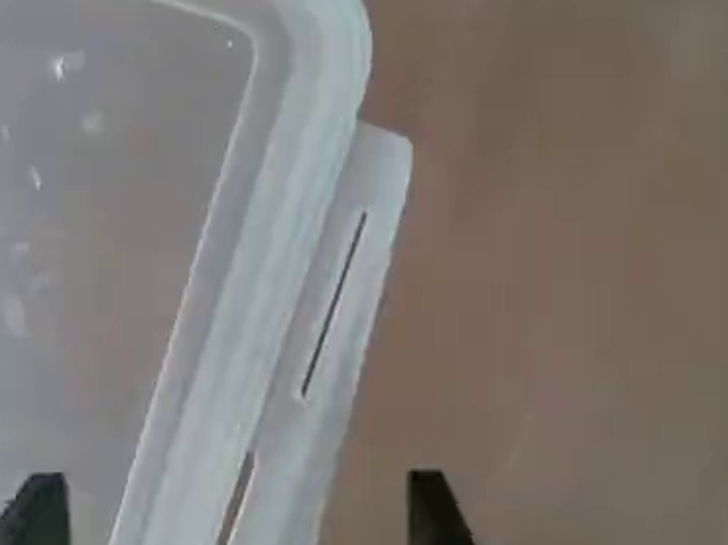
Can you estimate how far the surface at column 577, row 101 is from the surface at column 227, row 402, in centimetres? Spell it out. Sixteen centimetres
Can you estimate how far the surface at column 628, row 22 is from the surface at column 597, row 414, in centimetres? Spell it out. Fourteen centimetres
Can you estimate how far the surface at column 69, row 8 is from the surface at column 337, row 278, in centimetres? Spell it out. Eleven centimetres
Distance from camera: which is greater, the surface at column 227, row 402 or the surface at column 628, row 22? The surface at column 628, row 22
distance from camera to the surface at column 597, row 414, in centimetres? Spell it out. Thirty centimetres
